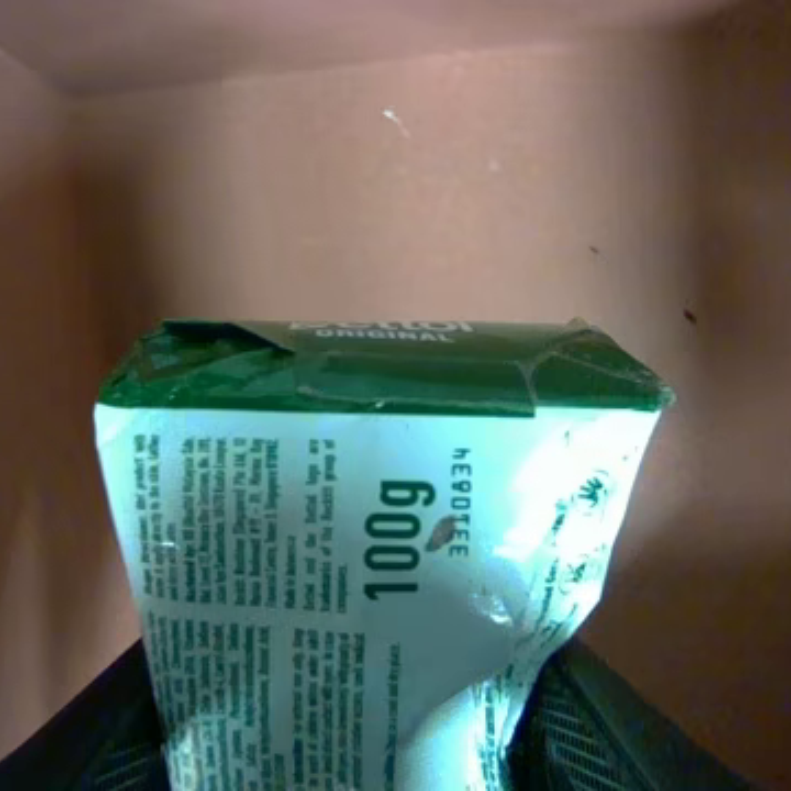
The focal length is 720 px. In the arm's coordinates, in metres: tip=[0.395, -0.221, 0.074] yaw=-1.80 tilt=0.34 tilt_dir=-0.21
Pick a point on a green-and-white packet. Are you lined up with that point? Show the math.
Green-and-white packet: pixel (385, 548)
Where the gripper would land: (356, 649)
Error right in the picture ≈ 0.003 m
Error up in the picture ≈ 0.022 m
Picture right, in the arm's axes = (cos(yaw), sin(yaw)) = (cos(-1.80), sin(-1.80)) = (-0.227, -0.974)
Picture up, in the arm's axes = (-sin(yaw), cos(yaw)) = (0.974, -0.227)
Move = error right * picture right + error up * picture up = 0.003 * (-0.227, -0.974) + 0.022 * (0.974, -0.227) = (0.021, -0.008) m
Target = tip + move = (0.395, -0.221) + (0.021, -0.008) = (0.416, -0.229) m
Length of the move = sqrt(0.021^2 + (-0.008)^2) = 0.022 m
Lined up (within 0.02 m)? 0.022 >= 0.02, so no
